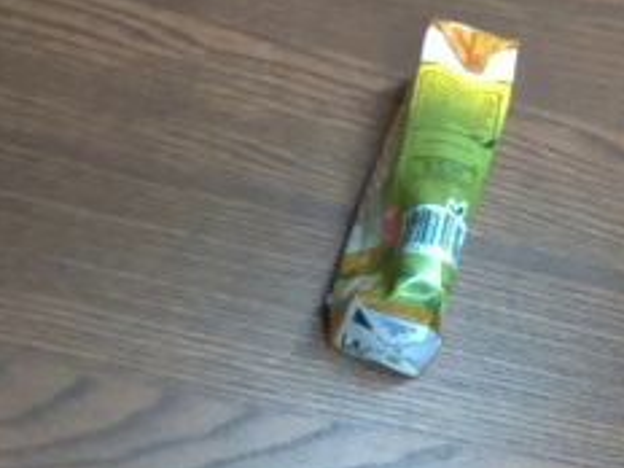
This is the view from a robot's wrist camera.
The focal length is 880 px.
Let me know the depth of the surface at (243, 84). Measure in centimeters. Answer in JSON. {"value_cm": 39.3}
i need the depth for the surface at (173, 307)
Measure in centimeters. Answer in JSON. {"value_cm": 35.3}
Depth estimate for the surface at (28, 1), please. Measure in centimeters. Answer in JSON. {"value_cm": 39.6}
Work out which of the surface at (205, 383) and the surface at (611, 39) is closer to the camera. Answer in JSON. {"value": "surface at (205, 383)"}
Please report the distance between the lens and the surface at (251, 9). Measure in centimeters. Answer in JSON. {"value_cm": 40.7}
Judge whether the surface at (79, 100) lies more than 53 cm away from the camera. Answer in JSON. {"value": false}
